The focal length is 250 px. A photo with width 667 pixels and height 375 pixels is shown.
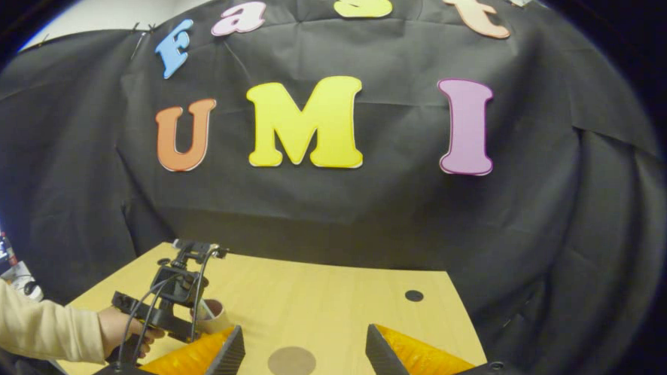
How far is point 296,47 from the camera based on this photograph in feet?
2.22

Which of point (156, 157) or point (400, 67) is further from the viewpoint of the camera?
point (156, 157)

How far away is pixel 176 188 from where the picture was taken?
824 mm

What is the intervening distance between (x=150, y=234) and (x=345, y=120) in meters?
1.02

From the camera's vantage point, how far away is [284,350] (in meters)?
0.36

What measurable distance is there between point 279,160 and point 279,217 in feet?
0.67

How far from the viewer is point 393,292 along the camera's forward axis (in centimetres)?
58.4

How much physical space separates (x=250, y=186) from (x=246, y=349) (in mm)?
557

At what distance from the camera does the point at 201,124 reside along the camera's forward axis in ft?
2.57

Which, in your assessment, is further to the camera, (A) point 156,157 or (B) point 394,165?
(A) point 156,157

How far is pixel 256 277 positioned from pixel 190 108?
29.89 inches

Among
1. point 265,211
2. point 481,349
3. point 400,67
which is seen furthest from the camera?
point 265,211

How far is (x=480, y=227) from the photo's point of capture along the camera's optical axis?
2.059 feet

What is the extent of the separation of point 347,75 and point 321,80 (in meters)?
0.08

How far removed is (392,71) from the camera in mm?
628

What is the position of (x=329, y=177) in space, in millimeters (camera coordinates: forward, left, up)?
(703, 11, 34)

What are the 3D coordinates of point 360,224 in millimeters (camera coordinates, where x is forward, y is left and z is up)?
(698, -82, -122)

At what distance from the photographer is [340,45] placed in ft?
2.13

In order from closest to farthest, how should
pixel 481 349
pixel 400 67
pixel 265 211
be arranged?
pixel 481 349, pixel 400 67, pixel 265 211

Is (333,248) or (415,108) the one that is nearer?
(415,108)

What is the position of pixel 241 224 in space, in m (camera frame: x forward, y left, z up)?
(0.768, 0.312, -0.137)

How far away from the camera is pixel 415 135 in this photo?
63.2 cm

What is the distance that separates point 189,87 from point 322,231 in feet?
2.73
